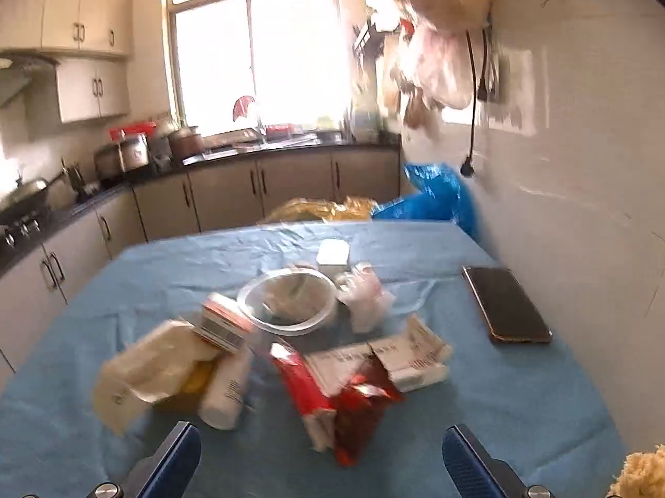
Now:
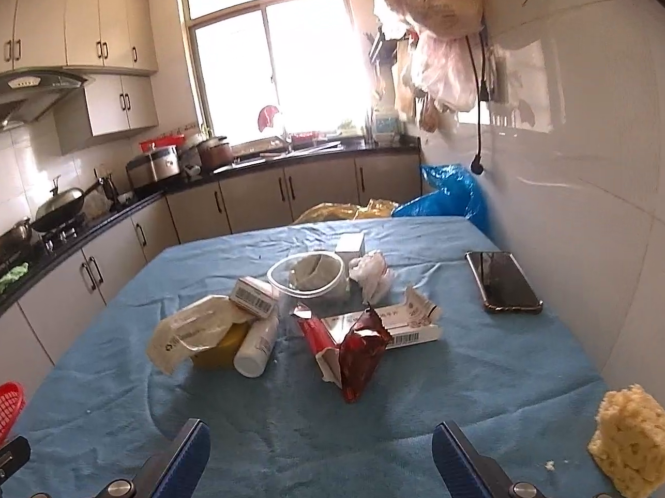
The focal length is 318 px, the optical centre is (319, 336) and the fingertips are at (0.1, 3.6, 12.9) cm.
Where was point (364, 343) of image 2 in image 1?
[367, 405]
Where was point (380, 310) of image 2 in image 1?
[376, 344]
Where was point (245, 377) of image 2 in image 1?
[213, 429]
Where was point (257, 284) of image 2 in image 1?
[227, 311]
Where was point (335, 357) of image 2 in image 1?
[331, 420]
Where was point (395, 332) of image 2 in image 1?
[397, 376]
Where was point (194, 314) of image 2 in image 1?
[150, 351]
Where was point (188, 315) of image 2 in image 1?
[143, 354]
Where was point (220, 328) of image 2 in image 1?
[182, 369]
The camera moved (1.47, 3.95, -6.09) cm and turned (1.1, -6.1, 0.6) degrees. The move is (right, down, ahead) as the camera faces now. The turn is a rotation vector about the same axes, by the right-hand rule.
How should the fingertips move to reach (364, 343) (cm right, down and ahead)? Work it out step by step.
Match in image 1: (367, 405)
Lens distortion: small
With the camera's turn undone = (367, 405) rotated by (-1.1, 6.1, -0.6) degrees = (403, 412)
Disparity in y = 412 - 343 = 69 px
Pixels from centre = 412 - 336 = 76 px
Depth = (focal length · move down - pixels from centre · move ahead) / disparity = (318 · 3.95 - 76 · (-6.09)) / 69 = (1256.1 - (-462.84)) / 69 = 1718.94 / 69 = 24.9 cm
Right of the camera = (x - centre x) · depth / focal length = (364 - 319) · 24.9 / 318 = 3.5 cm
Down from the camera = (y - centre y) · depth / focal length = (343 - 336) · 24.9 / 318 = 0.5 cm
Offset = (right, down, depth) - fingertips = (3.5, 0.5, 24.9) - (0.1, 3.6, 12.9) = (3.4, -3.1, 12.0) cm
Between the fingers? no
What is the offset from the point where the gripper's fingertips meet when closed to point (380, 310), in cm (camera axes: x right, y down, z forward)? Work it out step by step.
Match in image 1: (376, 344)
Lens distortion: small
With the camera's turn undone = (376, 344) rotated by (-1.1, 6.1, -0.6) degrees = (412, 350)
Disparity in y = 350 - 310 = 40 px
Pixels from centre = 350 - 336 = 14 px
Depth = (focal length · move down - pixels from centre · move ahead) / disparity = (318 · 3.95 - 14 · (-6.09)) / 40 = (1256.1 - (-85.26)) / 40 = 1341.36 / 40 = 33.5 cm
Right of the camera = (x - centre x) · depth / focal length = (380 - 319) · 33.5 / 318 = 6.4 cm
Down from the camera = (y - centre y) · depth / focal length = (310 - 336) · 33.5 / 318 = -2.7 cm
Offset = (right, down, depth) - fingertips = (6.4, -2.7, 33.5) - (0.1, 3.6, 12.9) = (6.3, -6.3, 20.6) cm
Between the fingers? no
